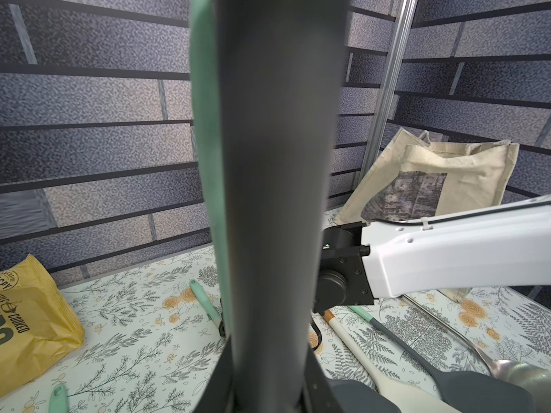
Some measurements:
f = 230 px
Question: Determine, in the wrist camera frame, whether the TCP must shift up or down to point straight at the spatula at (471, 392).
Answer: Down

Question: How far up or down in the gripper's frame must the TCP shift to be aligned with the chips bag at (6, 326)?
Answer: 20.1 centimeters down

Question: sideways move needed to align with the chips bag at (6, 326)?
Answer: 36.2 centimeters to the left

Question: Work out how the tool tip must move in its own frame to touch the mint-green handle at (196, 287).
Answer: 13.9 centimeters to the left, 27.6 centimeters down and 29.9 centimeters forward

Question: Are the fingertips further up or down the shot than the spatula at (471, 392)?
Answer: Up

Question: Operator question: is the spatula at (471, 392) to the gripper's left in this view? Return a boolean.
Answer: False

